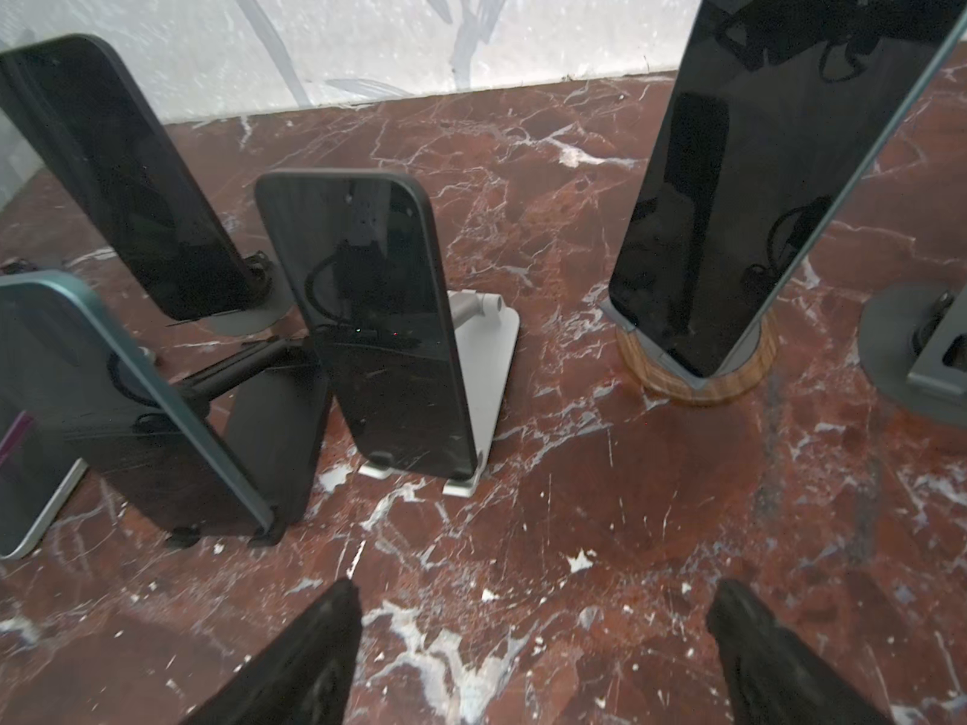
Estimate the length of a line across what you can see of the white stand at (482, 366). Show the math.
True size ≈ 11.0 cm
Edge pixels: (479, 479), (484, 293)
Size in pixels = √((484 - 479)² + (479 - 293)²) = 186 px
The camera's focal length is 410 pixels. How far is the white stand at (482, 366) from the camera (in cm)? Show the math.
Depth = focal length × true size / size in pixels = 410 × 11.0 / 186 = 24.2 cm
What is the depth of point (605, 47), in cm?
40.2
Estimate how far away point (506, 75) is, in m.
0.436
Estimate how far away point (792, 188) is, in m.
0.136
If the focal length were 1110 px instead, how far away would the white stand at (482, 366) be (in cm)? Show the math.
Depth = focal length × true size / size in pixels = 1110 × 11.0 / 186 = 65.6 cm
